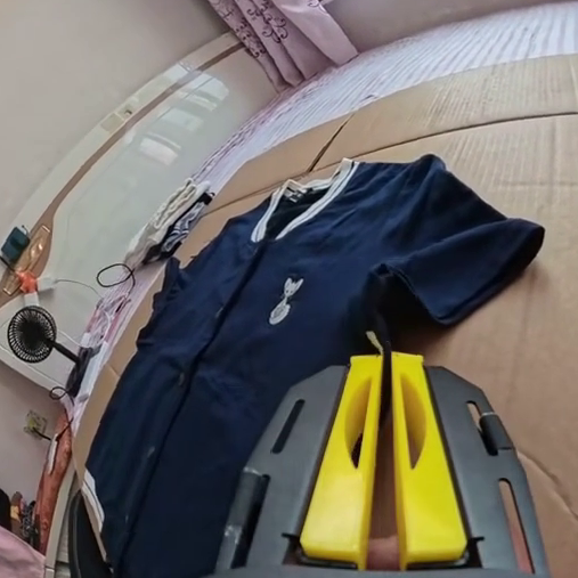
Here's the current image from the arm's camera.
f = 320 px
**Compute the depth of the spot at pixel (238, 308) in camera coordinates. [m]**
The spot at pixel (238, 308) sits about 0.443 m away.

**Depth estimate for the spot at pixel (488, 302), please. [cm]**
Looks like 20.3 cm.

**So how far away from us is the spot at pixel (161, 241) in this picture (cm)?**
Depth: 112.6 cm.

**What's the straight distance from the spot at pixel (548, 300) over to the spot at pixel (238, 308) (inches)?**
About 14.4 in apart.

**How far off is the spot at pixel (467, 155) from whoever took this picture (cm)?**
Estimated at 34.3 cm.

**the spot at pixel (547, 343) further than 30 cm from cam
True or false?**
False

